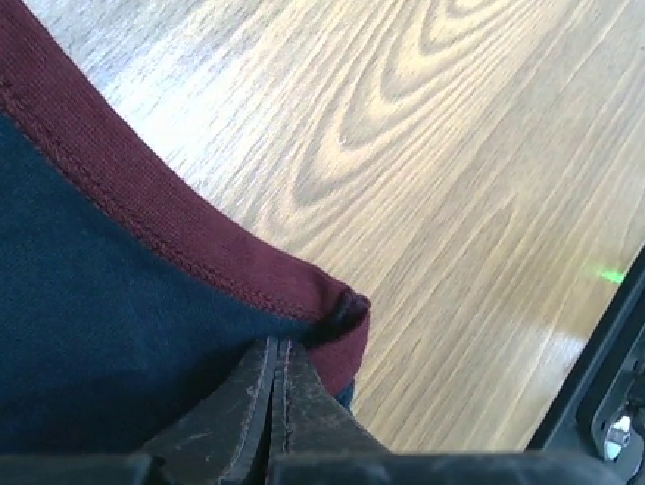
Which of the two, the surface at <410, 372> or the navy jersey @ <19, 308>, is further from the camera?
surface at <410, 372>
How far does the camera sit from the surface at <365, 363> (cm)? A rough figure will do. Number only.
18
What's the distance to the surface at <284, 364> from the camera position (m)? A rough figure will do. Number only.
0.12
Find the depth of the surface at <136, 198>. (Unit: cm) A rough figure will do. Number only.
12
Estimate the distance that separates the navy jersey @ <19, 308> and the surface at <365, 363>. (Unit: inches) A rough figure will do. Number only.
4
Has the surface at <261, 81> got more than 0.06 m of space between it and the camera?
Yes
